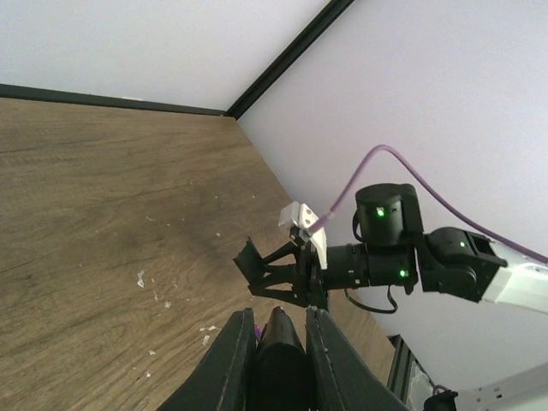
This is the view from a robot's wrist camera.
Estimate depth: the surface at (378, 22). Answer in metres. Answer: approximately 0.751 metres
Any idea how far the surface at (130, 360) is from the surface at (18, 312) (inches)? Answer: approximately 4.5 inches
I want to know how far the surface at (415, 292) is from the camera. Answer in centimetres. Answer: approximately 81.5 centimetres
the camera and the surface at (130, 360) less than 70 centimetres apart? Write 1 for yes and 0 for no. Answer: 1
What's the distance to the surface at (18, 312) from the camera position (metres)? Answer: approximately 0.303 metres
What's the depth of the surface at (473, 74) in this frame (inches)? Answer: approximately 27.0 inches
